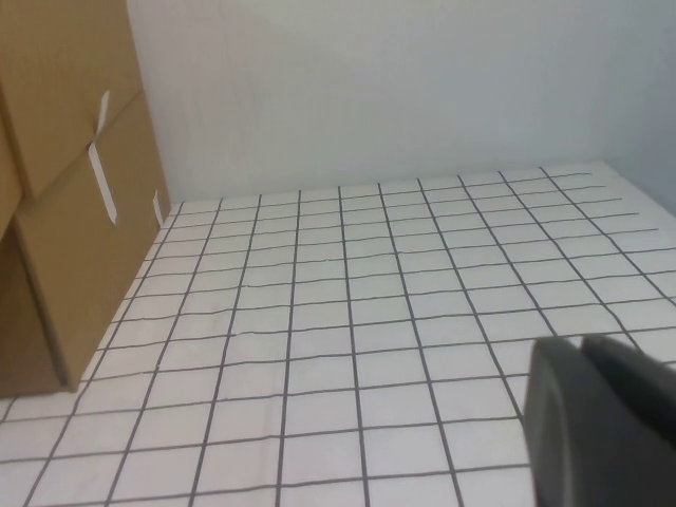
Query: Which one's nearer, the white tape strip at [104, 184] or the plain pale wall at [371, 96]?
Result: The white tape strip is closer to the camera.
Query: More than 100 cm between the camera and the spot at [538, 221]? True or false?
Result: False.
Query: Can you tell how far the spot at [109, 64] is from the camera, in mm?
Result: Approximately 564 mm.
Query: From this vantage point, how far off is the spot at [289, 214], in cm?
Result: Somewhere near 70.5 cm.
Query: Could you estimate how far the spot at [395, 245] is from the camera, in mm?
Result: Roughly 609 mm from the viewpoint.
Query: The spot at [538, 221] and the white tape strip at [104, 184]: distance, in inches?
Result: Straight line: 15.8 in.
